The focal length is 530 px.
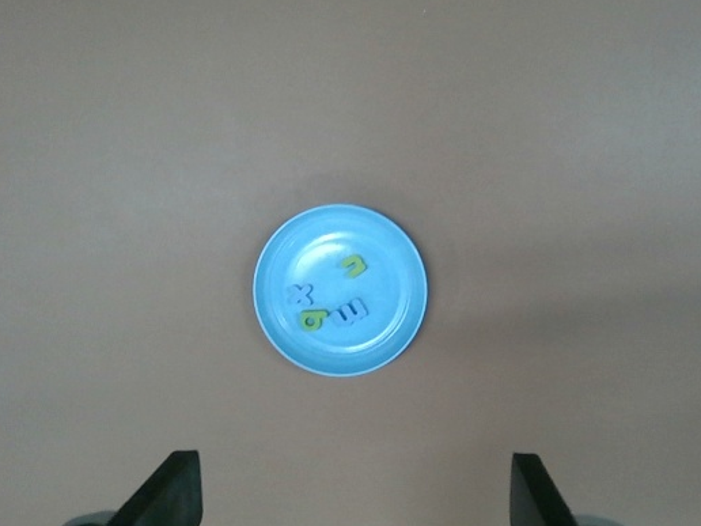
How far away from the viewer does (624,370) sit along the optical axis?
621 millimetres

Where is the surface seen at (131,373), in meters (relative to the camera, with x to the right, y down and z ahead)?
(-0.266, 0.135, 0.655)

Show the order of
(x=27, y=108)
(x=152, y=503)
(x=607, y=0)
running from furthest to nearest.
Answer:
1. (x=27, y=108)
2. (x=607, y=0)
3. (x=152, y=503)

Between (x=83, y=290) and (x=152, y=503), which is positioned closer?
(x=152, y=503)

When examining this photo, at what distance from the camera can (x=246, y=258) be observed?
634 mm

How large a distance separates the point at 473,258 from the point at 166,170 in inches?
14.69

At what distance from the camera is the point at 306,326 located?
2.069ft

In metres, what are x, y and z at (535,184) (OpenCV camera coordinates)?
(0.218, -0.093, 0.608)

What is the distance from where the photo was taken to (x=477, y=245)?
618 millimetres

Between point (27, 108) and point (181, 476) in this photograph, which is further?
point (27, 108)

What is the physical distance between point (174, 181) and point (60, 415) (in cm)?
32.3

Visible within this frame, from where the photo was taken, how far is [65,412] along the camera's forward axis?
2.178 ft

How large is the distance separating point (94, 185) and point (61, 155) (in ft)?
0.161

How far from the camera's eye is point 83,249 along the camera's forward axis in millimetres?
644

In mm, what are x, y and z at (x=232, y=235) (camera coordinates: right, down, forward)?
(-137, -31, 633)

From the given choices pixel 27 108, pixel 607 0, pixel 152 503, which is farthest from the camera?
pixel 27 108

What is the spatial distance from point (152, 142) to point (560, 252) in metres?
0.494

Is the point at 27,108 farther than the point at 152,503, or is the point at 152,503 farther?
the point at 27,108

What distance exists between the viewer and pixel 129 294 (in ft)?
2.120

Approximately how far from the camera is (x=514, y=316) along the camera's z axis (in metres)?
0.623

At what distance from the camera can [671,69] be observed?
0.588 metres

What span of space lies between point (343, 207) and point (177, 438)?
354 mm

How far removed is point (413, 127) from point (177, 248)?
1.020 ft
